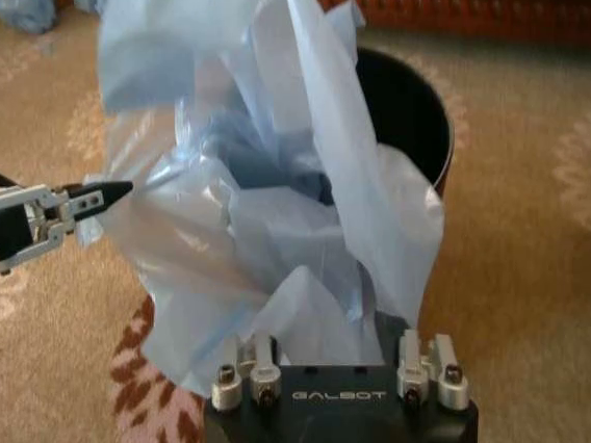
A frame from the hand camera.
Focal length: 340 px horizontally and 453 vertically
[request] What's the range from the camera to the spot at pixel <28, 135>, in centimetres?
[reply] About 82.0cm.
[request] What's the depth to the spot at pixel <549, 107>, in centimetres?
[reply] About 68.6cm.
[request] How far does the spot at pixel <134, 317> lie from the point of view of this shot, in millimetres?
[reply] About 520mm.
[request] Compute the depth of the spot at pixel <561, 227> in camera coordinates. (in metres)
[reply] About 0.525m.
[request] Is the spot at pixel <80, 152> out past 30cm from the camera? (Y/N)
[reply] Y.
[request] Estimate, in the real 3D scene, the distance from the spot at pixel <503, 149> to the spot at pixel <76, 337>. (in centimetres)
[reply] About 77.4cm.
